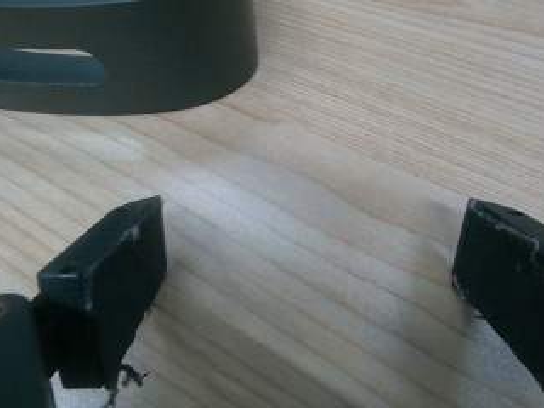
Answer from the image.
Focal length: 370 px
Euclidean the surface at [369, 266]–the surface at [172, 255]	0.08 m.
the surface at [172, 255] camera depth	0.14 m.
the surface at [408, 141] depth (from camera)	0.16 m.
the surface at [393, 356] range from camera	0.12 m.
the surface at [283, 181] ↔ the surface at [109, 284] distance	0.09 m.
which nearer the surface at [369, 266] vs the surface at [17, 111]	The surface at [369, 266].
